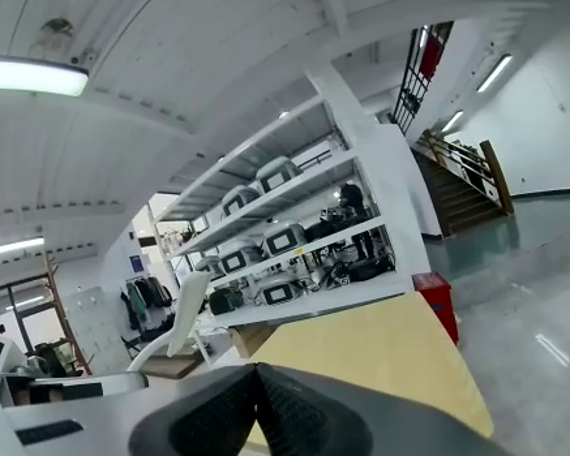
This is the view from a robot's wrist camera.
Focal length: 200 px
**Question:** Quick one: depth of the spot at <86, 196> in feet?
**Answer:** Around 6.6ft.

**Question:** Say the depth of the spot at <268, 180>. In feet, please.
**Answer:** Around 4.6ft.

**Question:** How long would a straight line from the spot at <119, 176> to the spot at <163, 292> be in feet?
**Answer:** Around 10.3ft.

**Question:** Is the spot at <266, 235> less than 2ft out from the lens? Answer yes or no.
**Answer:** No.

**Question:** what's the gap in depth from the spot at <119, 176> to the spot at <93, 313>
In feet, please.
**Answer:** Around 1.3ft.

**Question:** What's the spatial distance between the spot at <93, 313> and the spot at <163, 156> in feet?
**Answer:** Around 11.0ft.

